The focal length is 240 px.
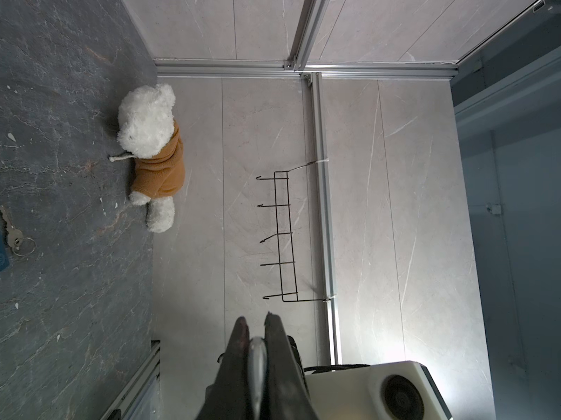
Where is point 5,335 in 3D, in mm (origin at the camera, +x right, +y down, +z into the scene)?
(-269, 115, 211)

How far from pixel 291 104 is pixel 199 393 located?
81.5 centimetres

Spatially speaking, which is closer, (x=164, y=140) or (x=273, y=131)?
(x=164, y=140)

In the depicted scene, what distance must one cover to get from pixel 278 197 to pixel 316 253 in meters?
0.19

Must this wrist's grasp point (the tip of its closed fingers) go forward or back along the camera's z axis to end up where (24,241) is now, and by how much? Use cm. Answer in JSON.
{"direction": "forward", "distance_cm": 13.3}

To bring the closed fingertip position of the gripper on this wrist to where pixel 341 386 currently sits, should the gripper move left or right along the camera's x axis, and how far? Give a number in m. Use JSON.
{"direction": "right", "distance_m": 0.050}

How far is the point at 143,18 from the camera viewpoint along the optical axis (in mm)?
506

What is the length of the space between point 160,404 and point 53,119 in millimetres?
680

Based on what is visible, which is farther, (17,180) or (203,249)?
(203,249)

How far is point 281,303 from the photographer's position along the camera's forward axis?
67.4 centimetres

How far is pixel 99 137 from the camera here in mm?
354

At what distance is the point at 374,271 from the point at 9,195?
76.3cm

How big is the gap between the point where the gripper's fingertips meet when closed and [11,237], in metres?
0.28

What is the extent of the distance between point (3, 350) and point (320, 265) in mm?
616

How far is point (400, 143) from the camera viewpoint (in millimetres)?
764

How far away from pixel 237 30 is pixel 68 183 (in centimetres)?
51.8

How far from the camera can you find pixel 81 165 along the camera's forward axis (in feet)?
1.03

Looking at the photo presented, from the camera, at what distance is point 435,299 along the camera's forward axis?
74.0 centimetres

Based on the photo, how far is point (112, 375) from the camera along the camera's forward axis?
399 millimetres

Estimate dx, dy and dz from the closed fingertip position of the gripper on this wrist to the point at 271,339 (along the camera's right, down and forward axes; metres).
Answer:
(0.006, -0.007, -0.016)

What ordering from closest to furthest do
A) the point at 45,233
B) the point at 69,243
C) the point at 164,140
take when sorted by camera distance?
the point at 45,233
the point at 69,243
the point at 164,140

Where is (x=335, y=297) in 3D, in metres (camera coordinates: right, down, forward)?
(0.145, 0.222, 0.669)

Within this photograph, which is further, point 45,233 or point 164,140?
point 164,140

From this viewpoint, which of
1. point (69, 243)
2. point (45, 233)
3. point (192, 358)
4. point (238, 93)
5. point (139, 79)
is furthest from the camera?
point (238, 93)

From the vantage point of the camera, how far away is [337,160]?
73.0 centimetres

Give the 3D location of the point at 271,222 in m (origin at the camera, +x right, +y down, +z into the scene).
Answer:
(-0.028, 0.033, 0.690)

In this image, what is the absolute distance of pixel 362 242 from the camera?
2.369 feet
